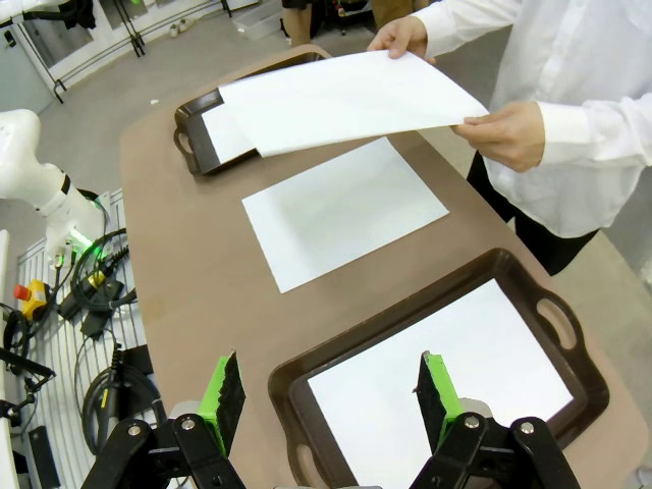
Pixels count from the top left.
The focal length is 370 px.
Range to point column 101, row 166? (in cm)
about 228.8 cm
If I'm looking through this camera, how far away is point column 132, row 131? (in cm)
about 84.3 cm
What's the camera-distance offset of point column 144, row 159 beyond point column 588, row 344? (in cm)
about 36.6 cm
